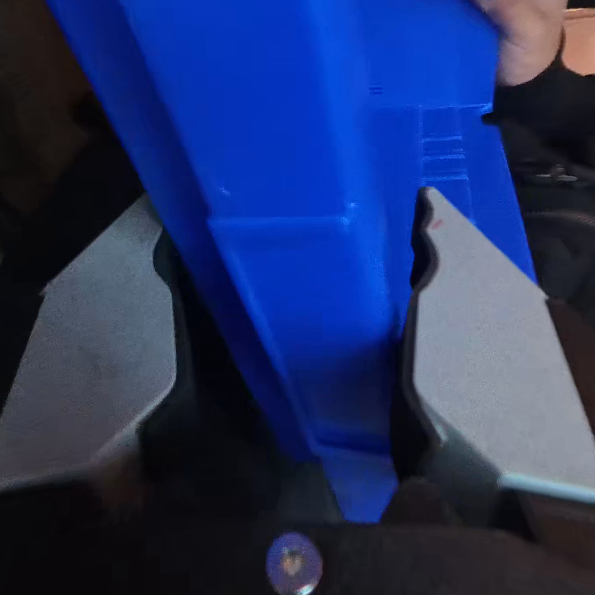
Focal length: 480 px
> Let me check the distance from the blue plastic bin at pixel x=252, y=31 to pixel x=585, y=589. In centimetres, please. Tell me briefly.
The straight-line distance between the blue plastic bin at pixel x=252, y=31 and pixel x=585, y=589 is 7.1 cm.
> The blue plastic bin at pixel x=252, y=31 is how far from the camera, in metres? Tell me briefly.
The depth of the blue plastic bin at pixel x=252, y=31 is 0.055 m.
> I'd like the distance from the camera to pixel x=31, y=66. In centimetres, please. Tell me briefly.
Pixel x=31, y=66 is at a depth of 67.0 cm.
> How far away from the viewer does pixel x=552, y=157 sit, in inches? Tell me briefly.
From the viewpoint of this photo, pixel x=552, y=157 is 16.1 in away.
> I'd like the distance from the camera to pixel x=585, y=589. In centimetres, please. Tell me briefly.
In this image, the depth of pixel x=585, y=589 is roughly 5.3 cm.
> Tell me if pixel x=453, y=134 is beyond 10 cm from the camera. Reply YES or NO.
YES.
